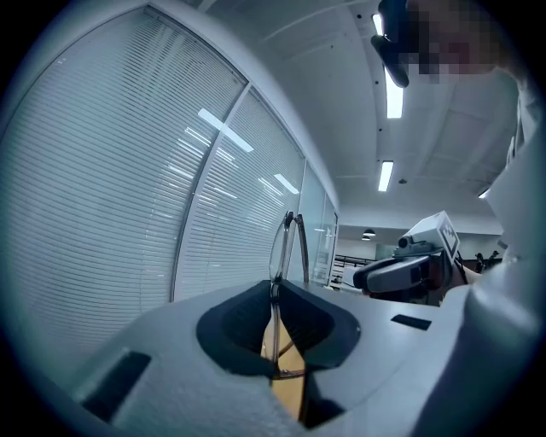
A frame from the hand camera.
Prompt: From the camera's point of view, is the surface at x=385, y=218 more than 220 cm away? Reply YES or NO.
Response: YES

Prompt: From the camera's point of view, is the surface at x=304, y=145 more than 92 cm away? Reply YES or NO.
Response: YES

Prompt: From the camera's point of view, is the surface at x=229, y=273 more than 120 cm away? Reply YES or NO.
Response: NO

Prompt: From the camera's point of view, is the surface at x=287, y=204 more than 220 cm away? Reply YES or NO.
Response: NO

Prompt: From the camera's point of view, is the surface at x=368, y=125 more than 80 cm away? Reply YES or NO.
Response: YES

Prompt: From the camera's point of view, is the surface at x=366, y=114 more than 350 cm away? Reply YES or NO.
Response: NO

